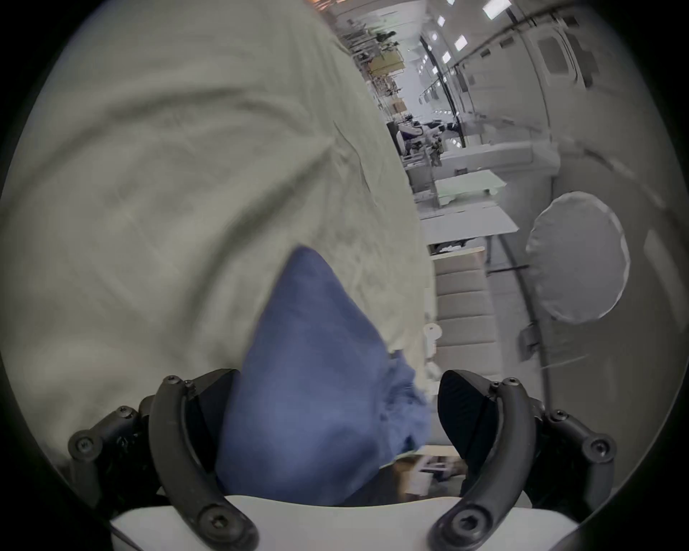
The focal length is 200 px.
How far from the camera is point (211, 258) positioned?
0.105 metres

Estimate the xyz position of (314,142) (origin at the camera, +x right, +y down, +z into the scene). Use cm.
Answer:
(-3.6, -16.0, 20.9)

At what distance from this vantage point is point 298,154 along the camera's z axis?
7.11 inches

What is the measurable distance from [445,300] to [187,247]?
1154 millimetres

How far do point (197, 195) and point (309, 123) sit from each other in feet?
0.594

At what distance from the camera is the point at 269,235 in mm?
154

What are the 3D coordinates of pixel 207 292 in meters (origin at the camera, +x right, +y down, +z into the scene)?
(-0.082, 0.010, 0.104)

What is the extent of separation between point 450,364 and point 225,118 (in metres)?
1.040

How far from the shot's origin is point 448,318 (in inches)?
37.92

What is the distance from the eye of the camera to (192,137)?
0.085 meters

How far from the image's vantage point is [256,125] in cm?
13.2

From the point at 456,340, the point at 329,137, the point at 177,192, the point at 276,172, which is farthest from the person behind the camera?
the point at 456,340

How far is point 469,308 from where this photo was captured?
948 mm

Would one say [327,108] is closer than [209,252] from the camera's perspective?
No

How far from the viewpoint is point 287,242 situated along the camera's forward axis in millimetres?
171

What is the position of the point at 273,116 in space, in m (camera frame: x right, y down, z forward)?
(-0.068, -0.153, 0.148)

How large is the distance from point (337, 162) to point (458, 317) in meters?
0.978

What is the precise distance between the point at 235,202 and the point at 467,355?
1.022m

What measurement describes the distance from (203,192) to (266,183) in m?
0.056

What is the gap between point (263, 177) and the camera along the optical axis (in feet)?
0.466

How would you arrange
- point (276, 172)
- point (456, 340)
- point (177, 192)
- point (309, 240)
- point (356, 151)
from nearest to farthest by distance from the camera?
point (177, 192), point (276, 172), point (309, 240), point (356, 151), point (456, 340)

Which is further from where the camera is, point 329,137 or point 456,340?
point 456,340

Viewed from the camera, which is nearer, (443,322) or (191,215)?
(191,215)
